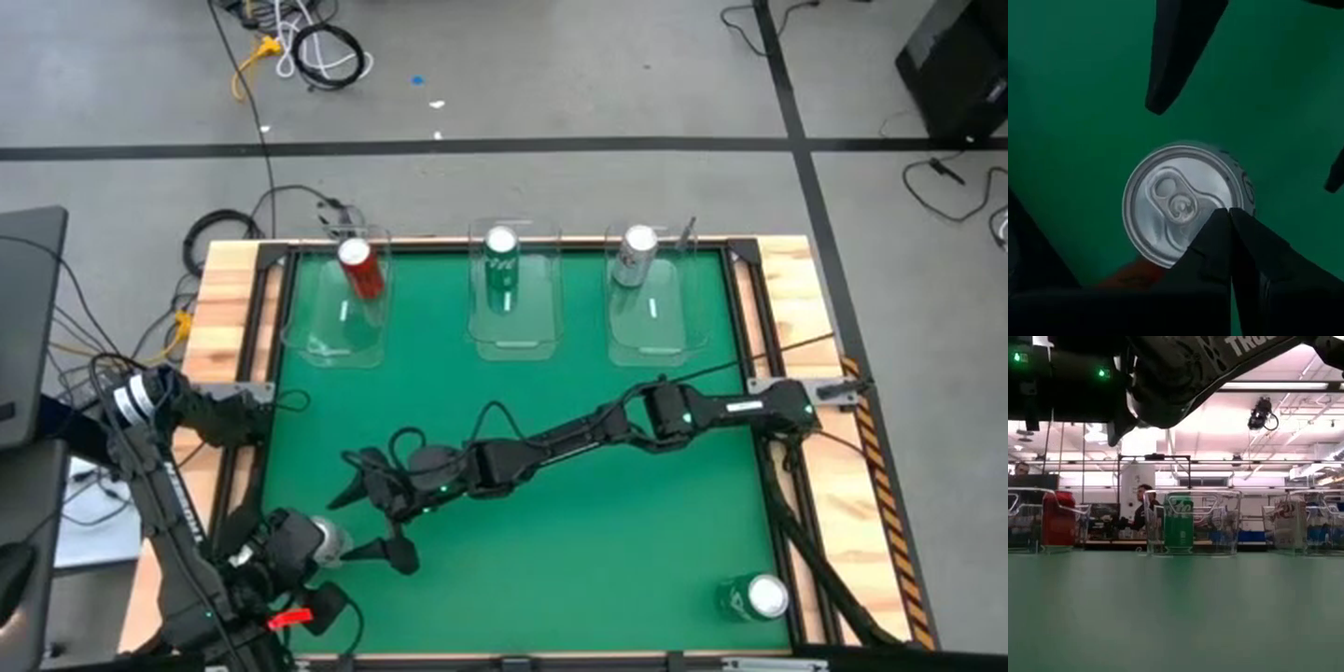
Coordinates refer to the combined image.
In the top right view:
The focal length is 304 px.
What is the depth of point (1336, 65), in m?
0.249
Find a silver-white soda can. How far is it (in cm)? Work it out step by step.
Location: (1176, 205)
Endpoints: (1126, 232), (1236, 162)
Span in pixels = √((1236 − 1126)² + (232 − 162)²) = 130 px
Actual span ≈ 5.7 cm
Distance from the camera = focal length × actual span ÷ span in pixels = 304 × 5.7 ÷ 130 = 13.3 cm
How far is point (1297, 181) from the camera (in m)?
0.245
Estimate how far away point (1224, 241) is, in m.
0.078
